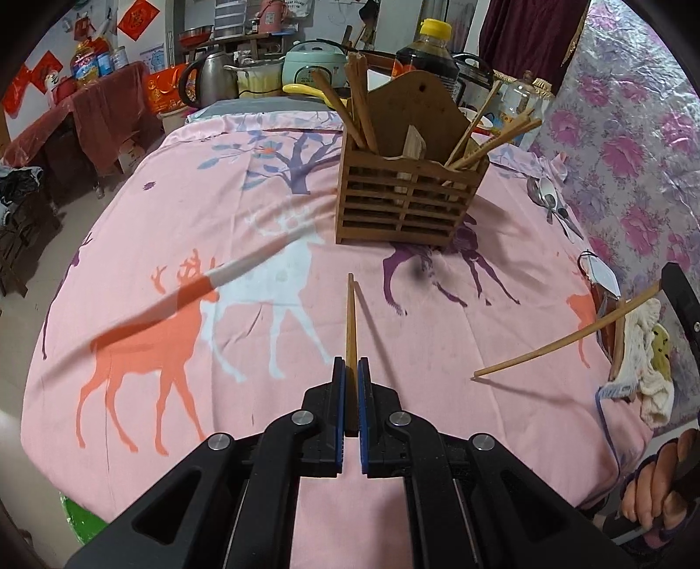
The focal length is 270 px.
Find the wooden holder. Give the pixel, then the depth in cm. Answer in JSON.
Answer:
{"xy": [406, 201], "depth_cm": 26.5}

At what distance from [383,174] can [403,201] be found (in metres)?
0.04

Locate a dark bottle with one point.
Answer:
[426,52]

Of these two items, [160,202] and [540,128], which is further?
[540,128]

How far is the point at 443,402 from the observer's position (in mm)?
219

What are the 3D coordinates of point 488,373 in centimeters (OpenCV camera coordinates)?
(13.8, 7.6, 23.8)

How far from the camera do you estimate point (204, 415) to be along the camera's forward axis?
18.4cm

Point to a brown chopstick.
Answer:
(351,315)

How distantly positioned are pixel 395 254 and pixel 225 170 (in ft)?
1.00

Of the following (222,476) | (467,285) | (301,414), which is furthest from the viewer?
(467,285)

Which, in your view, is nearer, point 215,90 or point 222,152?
point 222,152

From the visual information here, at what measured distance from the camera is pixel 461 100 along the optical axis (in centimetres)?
67.8

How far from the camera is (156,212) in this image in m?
0.30

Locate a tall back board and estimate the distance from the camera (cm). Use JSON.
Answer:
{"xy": [419, 109], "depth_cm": 22.5}

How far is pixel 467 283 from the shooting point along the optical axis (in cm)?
29.8

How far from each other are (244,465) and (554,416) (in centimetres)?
31.0

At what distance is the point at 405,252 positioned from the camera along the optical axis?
0.31m

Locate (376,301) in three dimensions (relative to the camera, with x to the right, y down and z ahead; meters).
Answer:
(0.024, 0.004, 0.269)

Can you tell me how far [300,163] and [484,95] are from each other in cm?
79.5

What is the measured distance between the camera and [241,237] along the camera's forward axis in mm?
288

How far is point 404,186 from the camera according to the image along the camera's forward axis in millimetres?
249

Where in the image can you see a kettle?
(210, 79)
